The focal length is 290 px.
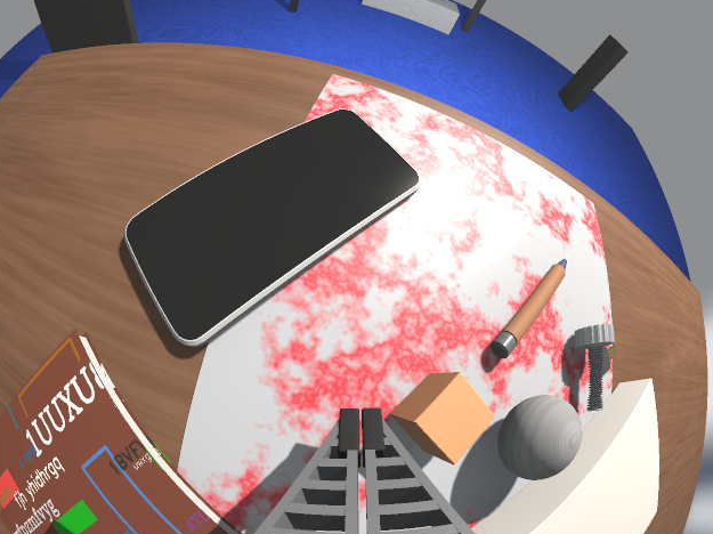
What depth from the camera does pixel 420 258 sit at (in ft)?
0.474

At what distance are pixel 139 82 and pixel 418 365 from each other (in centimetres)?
26.4

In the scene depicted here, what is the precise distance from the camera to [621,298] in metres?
0.187

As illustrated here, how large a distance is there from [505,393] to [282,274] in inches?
4.99

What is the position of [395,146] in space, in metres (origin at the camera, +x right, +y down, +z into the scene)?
(0.024, -0.074, 0.169)

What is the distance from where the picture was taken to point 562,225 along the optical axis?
189 mm

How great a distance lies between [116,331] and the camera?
97mm

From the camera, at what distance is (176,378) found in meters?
0.099

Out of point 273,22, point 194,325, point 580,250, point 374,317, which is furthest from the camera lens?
point 273,22

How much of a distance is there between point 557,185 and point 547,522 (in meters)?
0.246

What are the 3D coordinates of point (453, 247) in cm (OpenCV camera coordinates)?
(5.3, -1.1, 15.2)

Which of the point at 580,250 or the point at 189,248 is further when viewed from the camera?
the point at 580,250

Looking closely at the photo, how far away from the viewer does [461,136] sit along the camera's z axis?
19.1cm

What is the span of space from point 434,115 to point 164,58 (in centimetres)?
22.3

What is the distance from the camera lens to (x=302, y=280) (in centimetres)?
12.6

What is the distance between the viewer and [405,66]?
146.1 centimetres

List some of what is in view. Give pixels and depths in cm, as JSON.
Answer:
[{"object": "bolt", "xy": [594, 352], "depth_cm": 13.5}, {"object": "cube", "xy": [443, 415], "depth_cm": 9.4}, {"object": "phone", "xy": [262, 220], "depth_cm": 12.2}, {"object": "ball", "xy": [540, 437], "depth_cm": 8.9}, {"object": "marker", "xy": [528, 312], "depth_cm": 13.8}]
